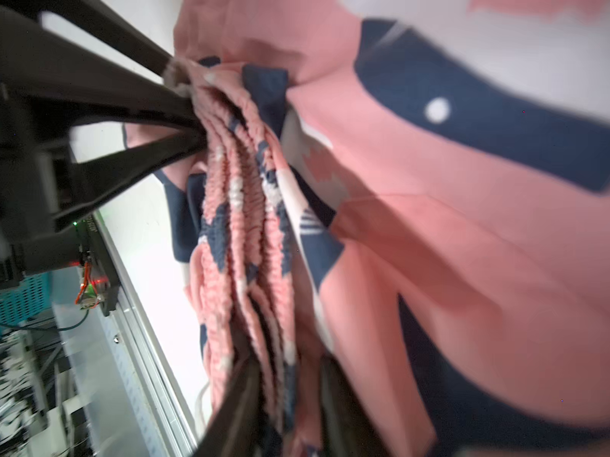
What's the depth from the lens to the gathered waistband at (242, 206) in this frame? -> That's 87 mm.
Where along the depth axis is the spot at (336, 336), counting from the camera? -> Estimated at 72 mm.
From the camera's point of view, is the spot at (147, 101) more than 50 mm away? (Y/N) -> Y
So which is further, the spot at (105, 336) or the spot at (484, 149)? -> My answer is the spot at (105, 336).
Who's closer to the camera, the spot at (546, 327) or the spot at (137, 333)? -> The spot at (546, 327) sits closer.
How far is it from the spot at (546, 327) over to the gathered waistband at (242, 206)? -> Somewhere around 88 mm.
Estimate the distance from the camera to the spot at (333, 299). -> It's roughly 70 mm from the lens.
